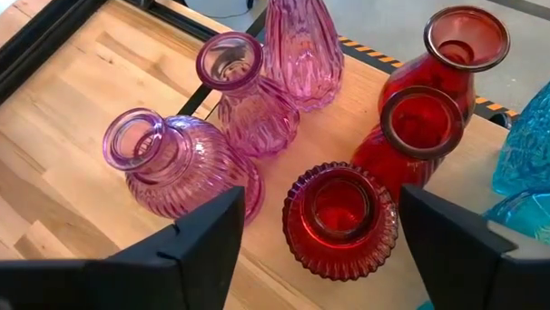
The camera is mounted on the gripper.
1. In a horizontally flipped copy of this photo, which side of the red vase at (466,36) would the ribbed pink vase at (258,114) be on: right or left?
right
2. To decrease the gap between the red vase at (466,36) and the ribbed pink vase at (258,114) by moving only the red vase at (466,36), do I sweep it left or right in the image?
left
3. With y measured downward from the top of the image, whose center has the higher y number, the red vase at (466,36) or the ribbed pink vase at (258,114)?
the ribbed pink vase
4. If y counts upward from the bottom of the image, does min(y of the ribbed pink vase at (258,114), y of the red vase at (466,36)) equal the y of the ribbed pink vase at (258,114)?
yes
